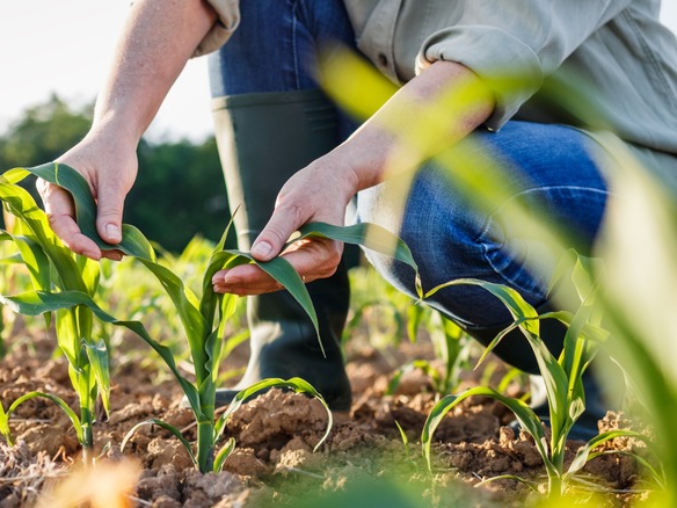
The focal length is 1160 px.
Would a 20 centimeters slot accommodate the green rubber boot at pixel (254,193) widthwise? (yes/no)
yes

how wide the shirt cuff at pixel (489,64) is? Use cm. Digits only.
11.3

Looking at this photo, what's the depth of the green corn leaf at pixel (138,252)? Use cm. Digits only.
103.9

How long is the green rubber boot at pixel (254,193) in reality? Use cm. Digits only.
39.8

